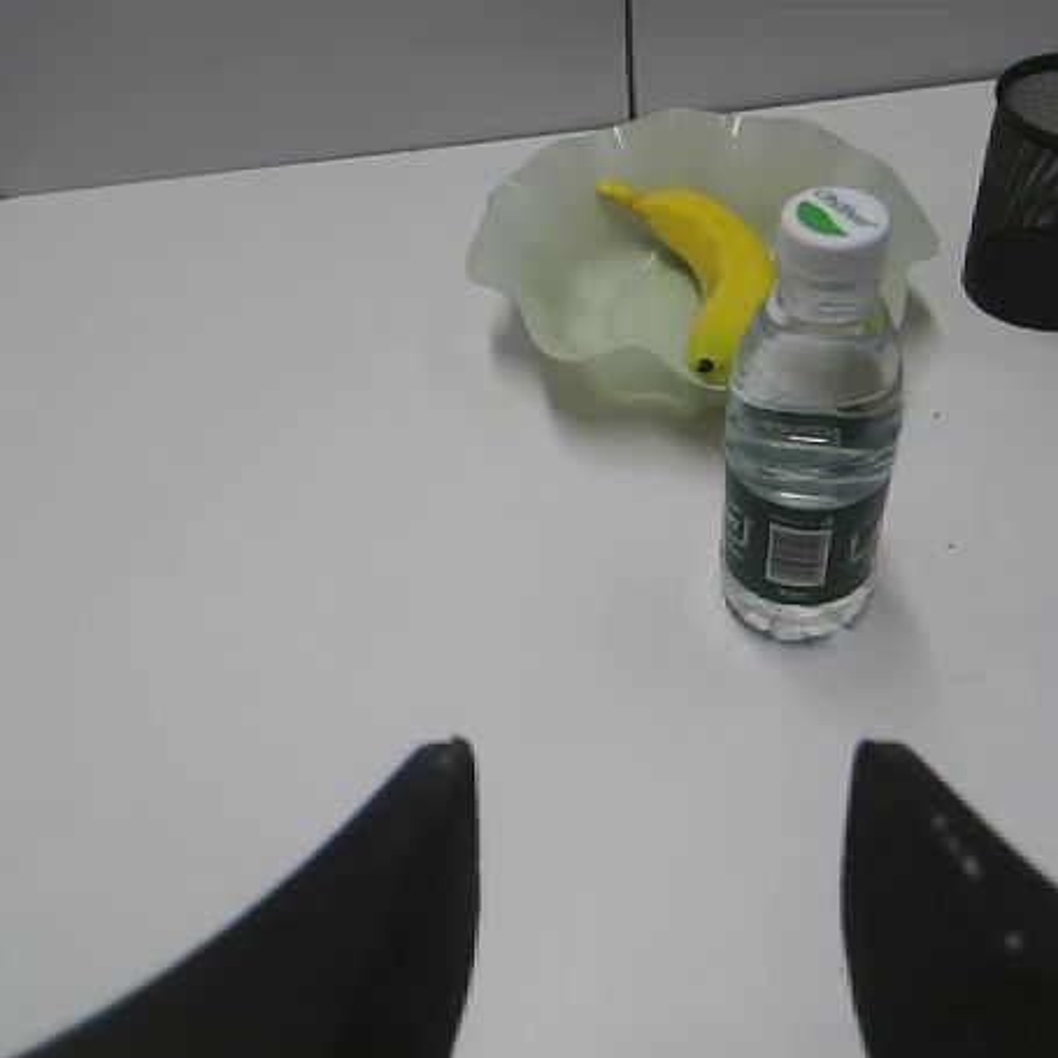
Looking at the picture, what's the actual width of the bottle at x=812, y=419? (Unit: centimeters) Reply in plain English.
=> Just about 5.5 centimeters.
How far is the bottle at x=812, y=419 from me, looking through this camera? (Unit: centimeters) Reply in plain English.
=> Roughly 35.3 centimeters from the viewpoint.
